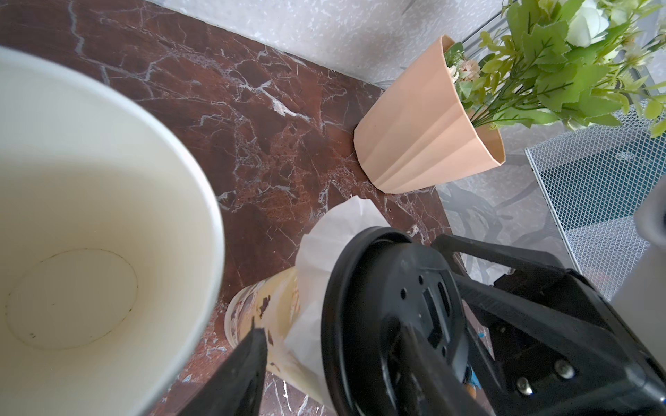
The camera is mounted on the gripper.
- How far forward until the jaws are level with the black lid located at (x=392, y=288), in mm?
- 6 mm.
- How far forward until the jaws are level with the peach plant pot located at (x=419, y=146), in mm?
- 268 mm.
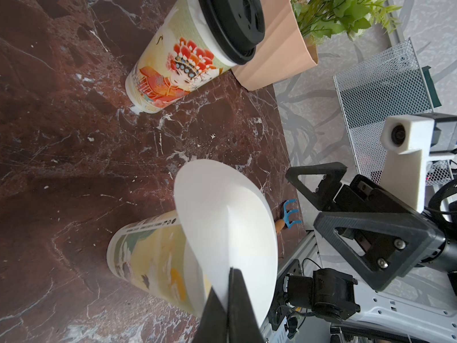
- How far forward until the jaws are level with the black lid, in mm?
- 139 mm.
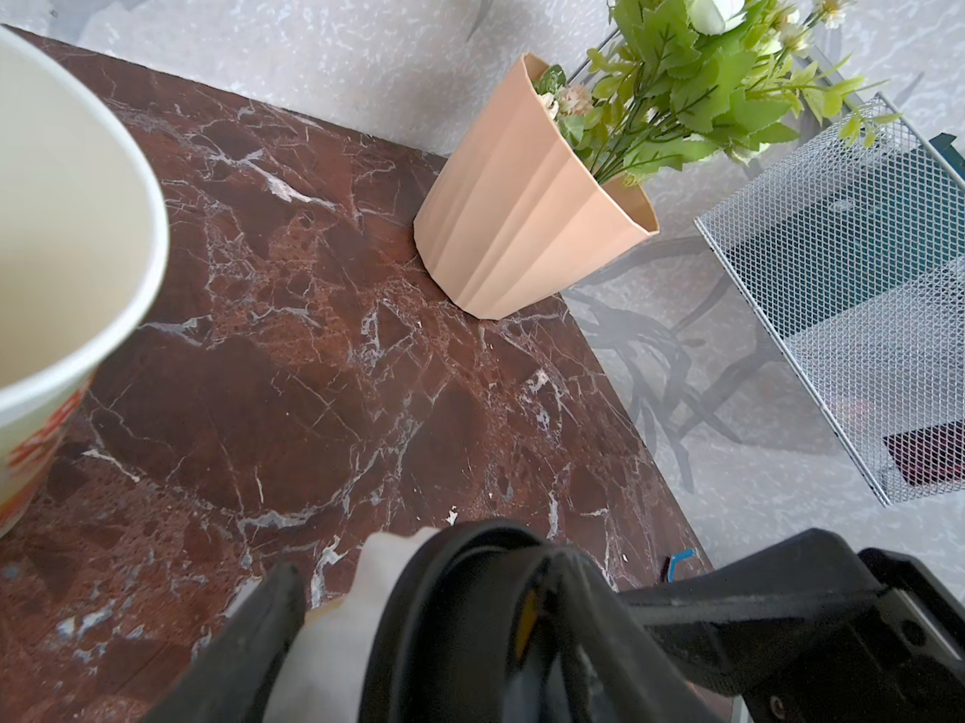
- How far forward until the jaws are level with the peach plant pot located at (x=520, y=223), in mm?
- 309 mm.
